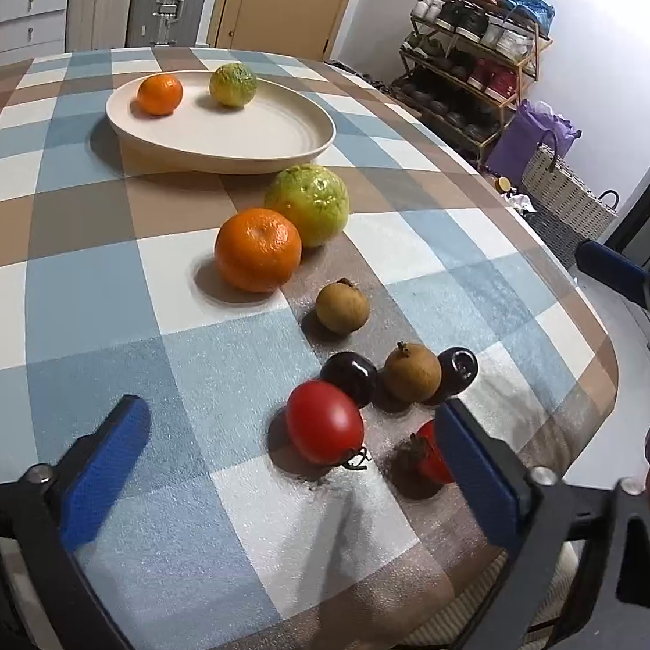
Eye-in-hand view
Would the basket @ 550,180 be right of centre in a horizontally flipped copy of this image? no
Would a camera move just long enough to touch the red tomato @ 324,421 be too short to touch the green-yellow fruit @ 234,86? yes
